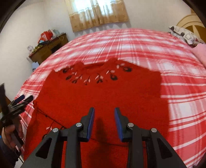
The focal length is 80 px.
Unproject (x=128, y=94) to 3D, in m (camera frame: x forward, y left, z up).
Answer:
(0.157, -0.052, -0.013)

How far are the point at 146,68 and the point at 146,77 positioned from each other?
1.71 inches

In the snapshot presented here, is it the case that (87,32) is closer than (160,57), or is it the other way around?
(160,57)

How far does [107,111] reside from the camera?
5.69 inches

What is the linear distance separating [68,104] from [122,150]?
154 mm

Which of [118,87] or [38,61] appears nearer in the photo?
[118,87]

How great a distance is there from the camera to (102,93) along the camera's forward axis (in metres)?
0.177

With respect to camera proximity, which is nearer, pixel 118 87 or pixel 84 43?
pixel 118 87

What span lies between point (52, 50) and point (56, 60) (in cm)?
174.8

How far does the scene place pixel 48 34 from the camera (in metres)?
1.452

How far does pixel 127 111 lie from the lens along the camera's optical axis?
135 millimetres

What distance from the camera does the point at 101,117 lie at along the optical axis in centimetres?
13.9

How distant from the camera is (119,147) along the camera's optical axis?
3.86 inches

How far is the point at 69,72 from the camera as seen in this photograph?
11.26 inches

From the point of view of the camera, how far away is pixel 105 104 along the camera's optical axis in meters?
0.156

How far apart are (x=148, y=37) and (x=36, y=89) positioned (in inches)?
33.10

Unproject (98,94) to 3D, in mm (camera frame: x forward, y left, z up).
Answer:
(178, 13, -14)
